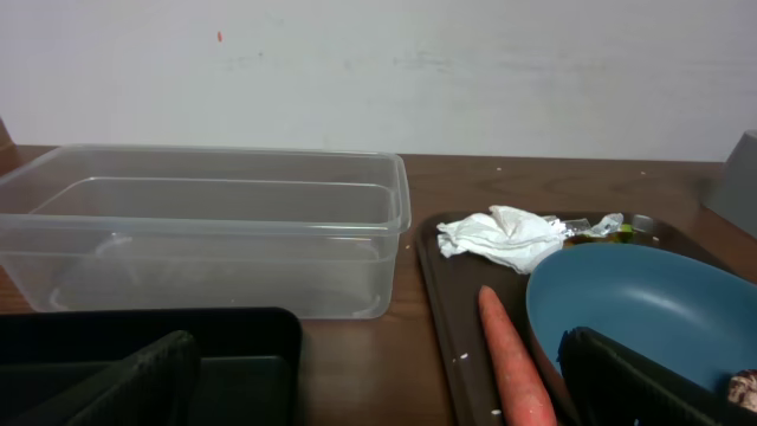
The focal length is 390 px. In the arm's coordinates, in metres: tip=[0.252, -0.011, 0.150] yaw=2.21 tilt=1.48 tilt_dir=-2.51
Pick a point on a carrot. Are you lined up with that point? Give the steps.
Carrot: pixel (524, 397)
Going straight down, the gripper lands: below the image
Error right in the image ≈ 0.095 m
Error up in the image ≈ 0.076 m
Image right, in the arm's axes = (cos(yaw), sin(yaw)) = (cos(2.21), sin(2.21)) = (-0.597, 0.803)
Image up, in the arm's axes = (-sin(yaw), cos(yaw)) = (-0.803, -0.597)
Move = error right * image right + error up * image up = 0.095 * (-0.597, 0.803) + 0.076 * (-0.803, -0.597) = (-0.118, 0.031) m
Target = tip + move = (0.252, -0.011) + (-0.118, 0.031) = (0.134, 0.020) m
Length of the move = sqrt((-0.118)^2 + 0.031^2) = 0.122 m
Lined up (within 0.02 m)? 0.122 >= 0.02, so no
